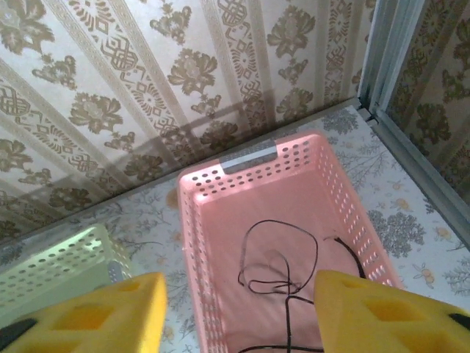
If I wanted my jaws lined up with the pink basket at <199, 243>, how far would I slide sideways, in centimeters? 5.1 cm to the left
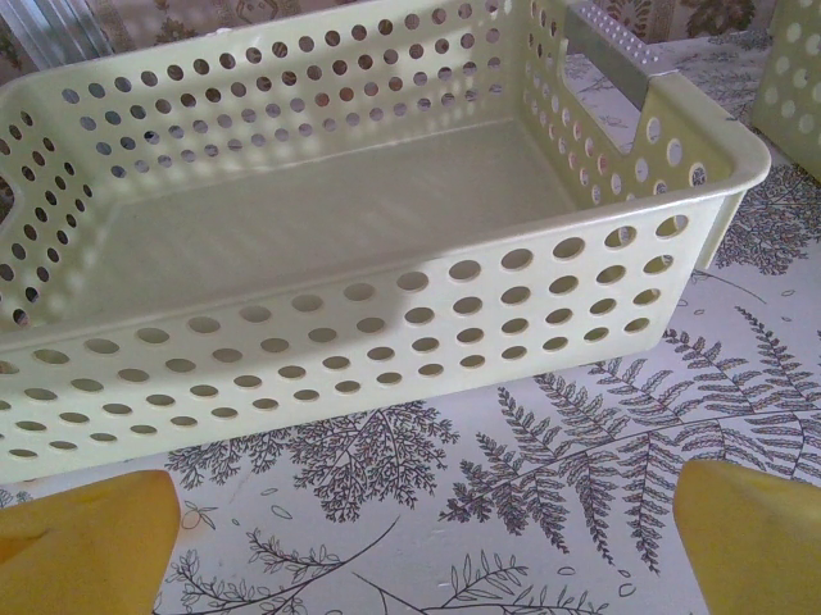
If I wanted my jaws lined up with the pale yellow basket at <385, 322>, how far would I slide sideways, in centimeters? 1.1 cm to the left
